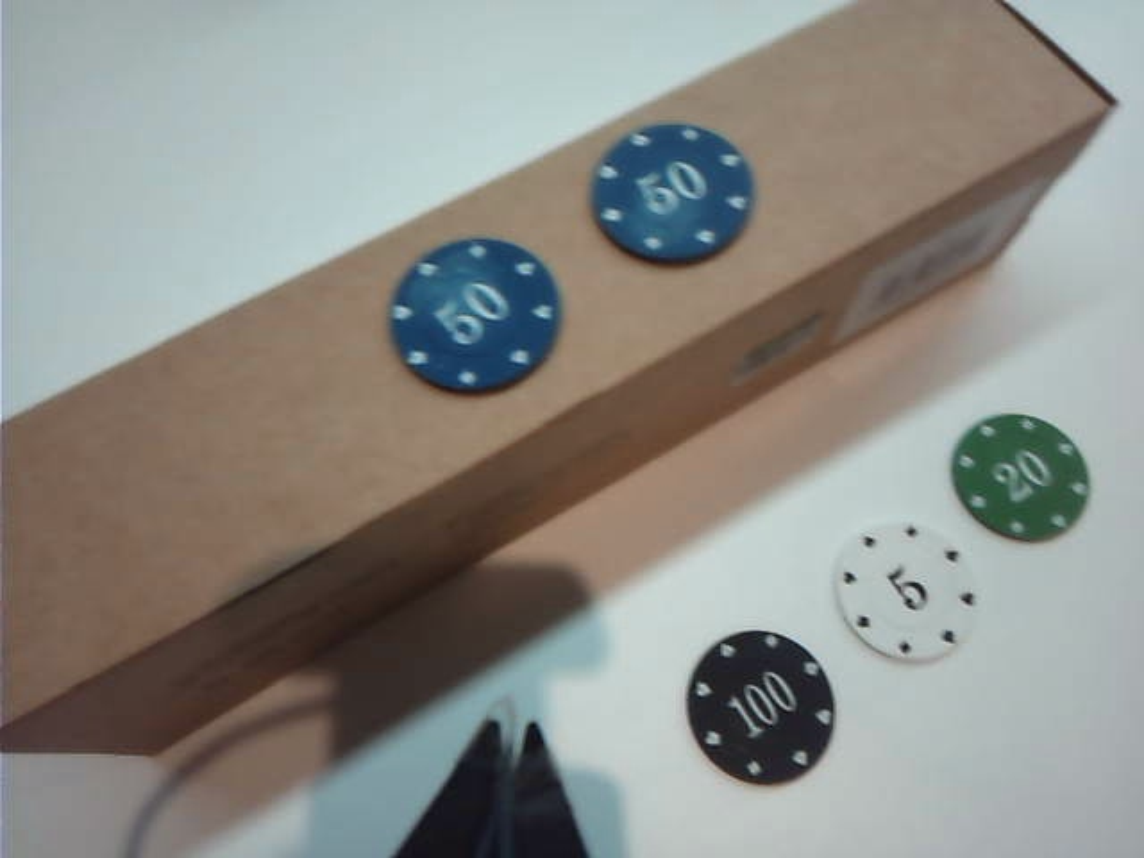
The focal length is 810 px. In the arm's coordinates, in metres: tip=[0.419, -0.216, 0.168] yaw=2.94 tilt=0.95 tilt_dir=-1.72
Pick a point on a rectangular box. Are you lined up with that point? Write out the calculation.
Rectangular box: pixel (227, 499)
Where the gripper would land if lowered straight down: (583, 787)
Gap right in the picture ≈ -0.071 m
Gap up in the picture ≈ 0.052 m
Picture right, in the arm's axes = (cos(yaw), sin(yaw)) = (cos(2.94), sin(2.94)) = (-0.980, 0.200)
Picture up, in the arm's axes = (-sin(yaw), cos(yaw)) = (-0.200, -0.980)
Move = gap right × picture right + gap up × picture up = -0.071 × (-0.980, 0.200) + 0.052 × (-0.200, -0.980) = (0.059, -0.065) m
Target = tip + move = (0.419, -0.216) + (0.059, -0.065) = (0.478, -0.281) m
Length of the move = √(0.059² + (-0.065)²) = 0.088 m
Lined up (within 0.02 m)? 0.088 ≥ 0.02, so no
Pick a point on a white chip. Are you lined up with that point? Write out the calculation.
White chip: pixel (903, 581)
Where the gripper would land if lowered straight down: (583, 787)
Gap right in the picture ≈ 0.089 m
Gap up in the picture ≈ 0.055 m
Picture right, in the arm's axes = (cos(yaw), sin(yaw)) = (cos(2.94), sin(2.94)) = (-0.980, 0.200)
Picture up, in the arm's axes = (-sin(yaw), cos(yaw)) = (-0.200, -0.980)
Move = gap right × picture right + gap up × picture up = 0.089 × (-0.980, 0.200) + 0.055 × (-0.200, -0.980) = (-0.098, -0.036) m
Target = tip + move = (0.419, -0.216) + (-0.098, -0.036) = (0.321, -0.252) m
Length of the move = √((-0.098)² + (-0.036)²) = 0.104 m
Lined up (within 0.02 m)? 0.104 ≥ 0.02, so no
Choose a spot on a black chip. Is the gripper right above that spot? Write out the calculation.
Black chip: pixel (760, 701)
Where the gripper would land if lowered straight down: (583, 787)
Gap right in the picture ≈ 0.048 m
Gap up in the picture ≈ 0.022 m
Picture right, in the arm's axes = (cos(yaw), sin(yaw)) = (cos(2.94), sin(2.94)) = (-0.980, 0.200)
Picture up, in the arm's axes = (-sin(yaw), cos(yaw)) = (-0.200, -0.980)
Move = gap right × picture right + gap up × picture up = 0.048 × (-0.980, 0.200) + 0.022 × (-0.200, -0.980) = (-0.051, -0.012) m
Target = tip + move = (0.419, -0.216) + (-0.051, -0.012) = (0.368, -0.228) m
Length of the move = √((-0.051)² + (-0.012)²) = 0.052 m
Lined up (within 0.02 m)? 0.052 ≥ 0.02, so no
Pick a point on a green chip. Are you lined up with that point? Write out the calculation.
Green chip: pixel (1019, 469)
Where the gripper would land if lowered straight down: (583, 787)
Gap right in the picture ≈ 0.126 m
Gap up in the picture ≈ 0.088 m
Picture right, in the arm's axes = (cos(yaw), sin(yaw)) = (cos(2.94), sin(2.94)) = (-0.980, 0.200)
Picture up, in the arm's axes = (-sin(yaw), cos(yaw)) = (-0.200, -0.980)
Move = gap right × picture right + gap up × picture up = 0.126 × (-0.980, 0.200) + 0.088 × (-0.200, -0.980) = (-0.141, -0.061) m
Target = tip + move = (0.419, -0.216) + (-0.141, -0.061) = (0.278, -0.277) m
Length of the move = √((-0.141)² + (-0.061)²) = 0.154 m
Lined up (within 0.02 m)? 0.154 ≥ 0.02, so no
